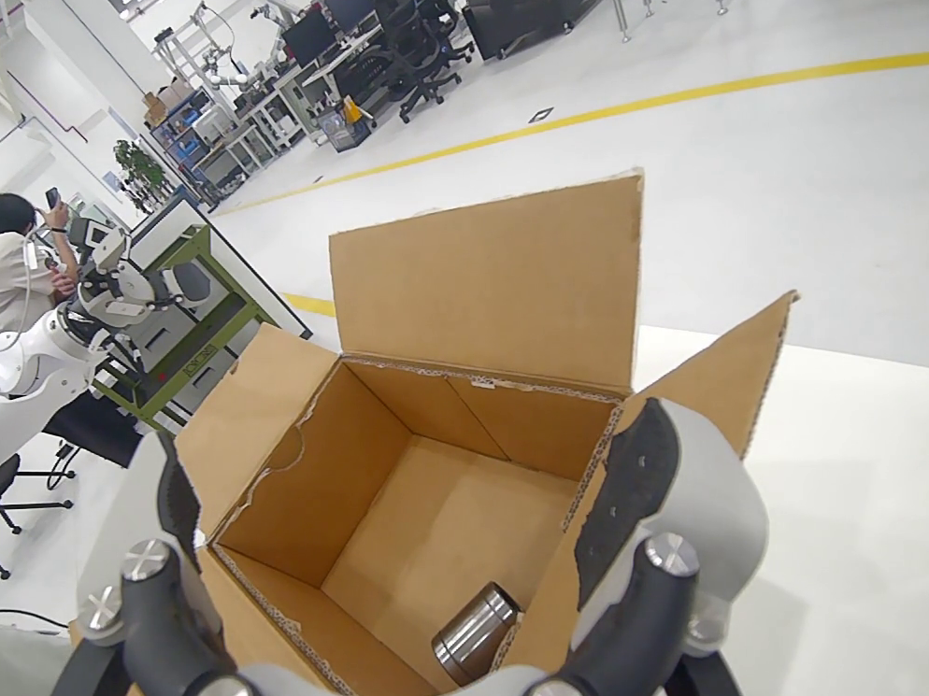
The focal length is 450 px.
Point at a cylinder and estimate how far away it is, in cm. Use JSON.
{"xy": [477, 644], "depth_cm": 33.6}
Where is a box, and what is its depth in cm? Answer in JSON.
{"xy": [427, 457], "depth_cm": 53.7}
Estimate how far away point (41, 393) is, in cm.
52.1
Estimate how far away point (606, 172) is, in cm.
190.2
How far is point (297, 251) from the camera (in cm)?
336.5
